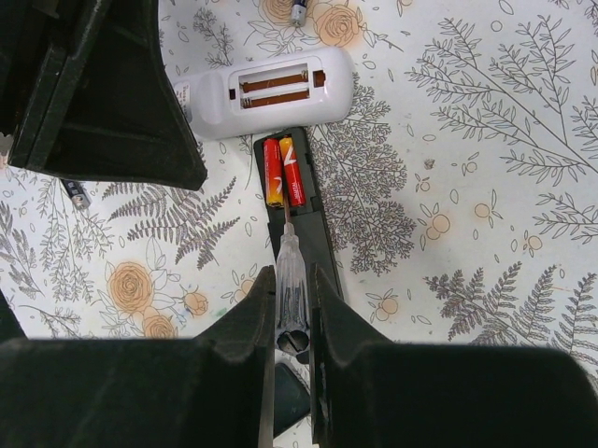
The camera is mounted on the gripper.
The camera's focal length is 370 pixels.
camera to the screwdriver distance pls
=> 12.3 cm
What would you say the width of the screwdriver is?
=> 1.2 cm
